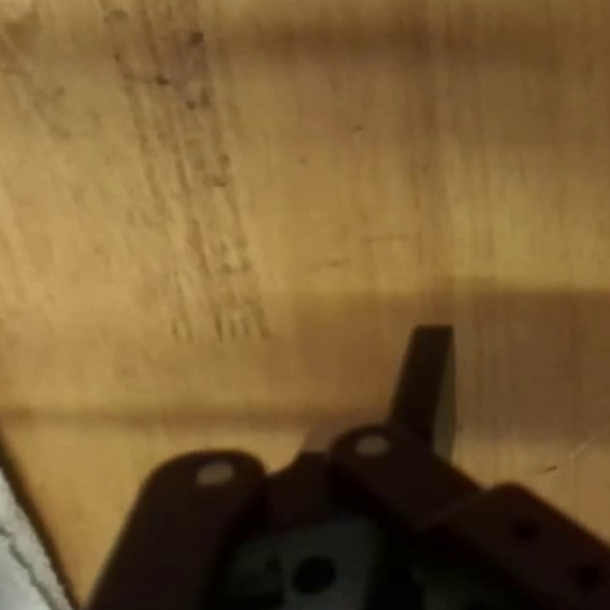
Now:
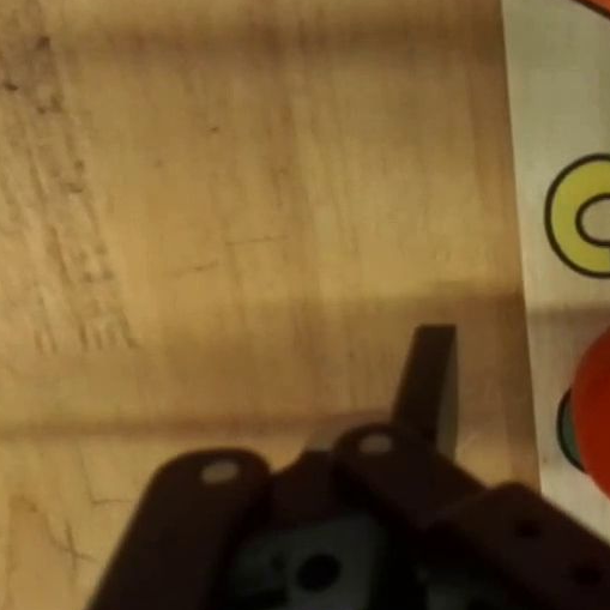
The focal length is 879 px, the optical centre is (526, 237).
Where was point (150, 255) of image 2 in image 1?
[288, 249]
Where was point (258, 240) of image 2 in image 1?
[394, 237]
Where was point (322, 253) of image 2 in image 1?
[457, 251]
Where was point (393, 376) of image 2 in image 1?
[519, 374]
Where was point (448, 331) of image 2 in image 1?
on the gripper
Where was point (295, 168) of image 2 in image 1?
[435, 167]
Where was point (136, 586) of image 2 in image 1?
on the gripper
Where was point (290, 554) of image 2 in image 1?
on the gripper
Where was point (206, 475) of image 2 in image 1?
on the gripper
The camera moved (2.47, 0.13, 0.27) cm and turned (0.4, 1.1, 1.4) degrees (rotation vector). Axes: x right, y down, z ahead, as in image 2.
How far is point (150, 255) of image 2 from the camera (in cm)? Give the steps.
Same point in image 1: (288, 249)
Lens distortion: small
Without the rotation = (288, 249) rotated by (-0.4, -1.1, -1.4) degrees = (270, 261)
Disparity in x = 270 - 150 = 120 px
Pixels from centre = 270 - 526 = -256 px
Depth = (focal length · move right - pixels from centre · move ahead) / disparity = (879 · 2.47 - (-256) · 0.27) / 120 = (2171.13 - (-69.12)) / 120 = 2240.25 / 120 = 18.7 cm
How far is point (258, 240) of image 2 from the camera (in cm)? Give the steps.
Same point in image 1: (394, 237)
Lens distortion: small
Without the rotation = (394, 237) rotated by (-0.4, -1.1, -1.4) degrees = (377, 247)
Disparity in x = 377 - 258 = 119 px
Pixels from centre = 377 - 526 = -149 px
Depth = (focal length · move right - pixels from centre · move ahead) / disparity = (879 · 2.47 - (-149) · 0.27) / 119 = (2171.13 - (-40.23)) / 119 = 2211.36 / 119 = 18.6 cm
